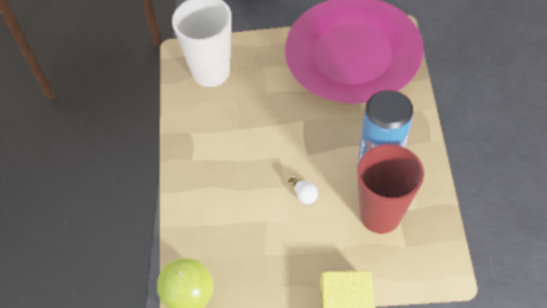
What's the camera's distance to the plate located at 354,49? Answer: 100.8 cm
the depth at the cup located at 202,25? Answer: 96.5 cm
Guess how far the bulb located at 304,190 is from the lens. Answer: 86.8 cm
